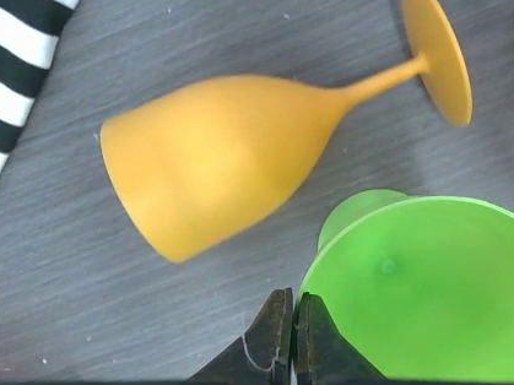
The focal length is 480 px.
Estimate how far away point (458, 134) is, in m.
0.28
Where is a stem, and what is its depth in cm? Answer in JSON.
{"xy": [377, 85], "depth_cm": 25.5}
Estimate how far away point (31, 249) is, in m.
0.31
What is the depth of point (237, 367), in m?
0.09
